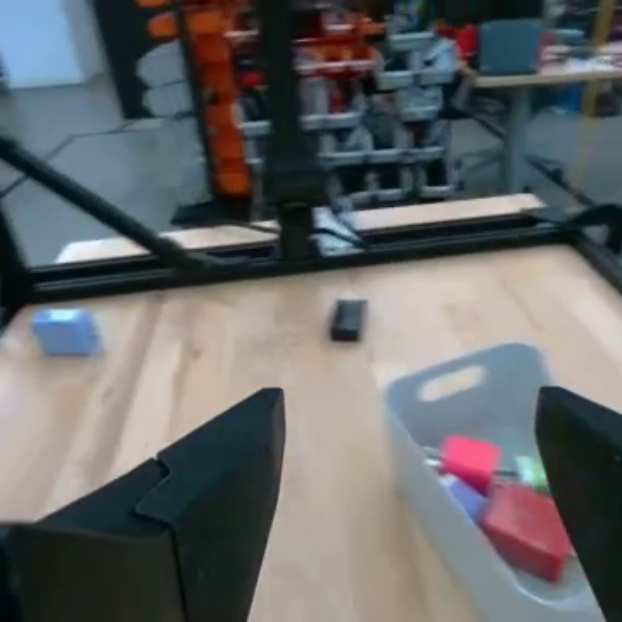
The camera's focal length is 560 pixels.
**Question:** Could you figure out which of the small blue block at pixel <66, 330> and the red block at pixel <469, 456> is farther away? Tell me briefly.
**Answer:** The small blue block lies farther out.

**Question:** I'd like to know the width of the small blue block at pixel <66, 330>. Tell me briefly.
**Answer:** roughly 6.5 cm

